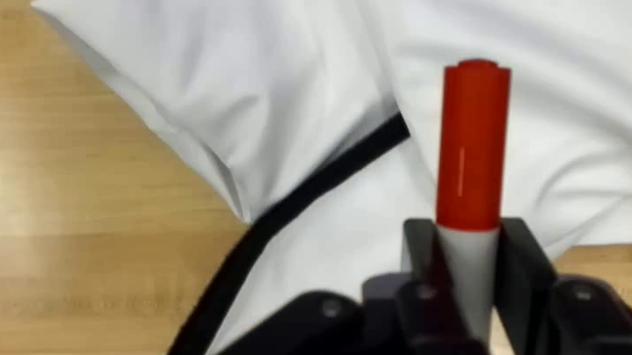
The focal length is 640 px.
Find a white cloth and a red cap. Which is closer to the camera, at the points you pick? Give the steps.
White cloth: at (269, 5), depth ≈ 32.8 cm
Red cap: at (476, 80), depth ≈ 15.1 cm
Comparison: 15.1 < 32.8
Answer: red cap
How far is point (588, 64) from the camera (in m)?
0.31
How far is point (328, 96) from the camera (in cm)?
33.6
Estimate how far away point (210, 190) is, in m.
0.38
